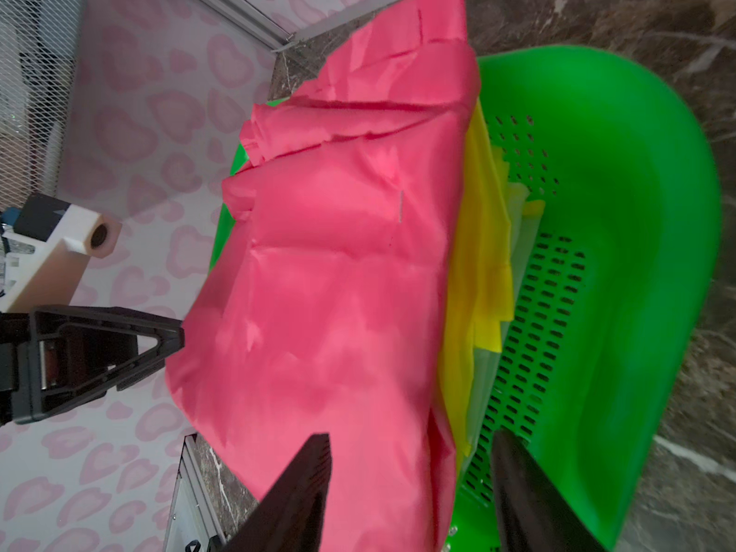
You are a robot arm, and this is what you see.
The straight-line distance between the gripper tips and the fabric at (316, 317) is 2.9 in.
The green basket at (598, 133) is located 4.9 in from the end effector's fingertips.
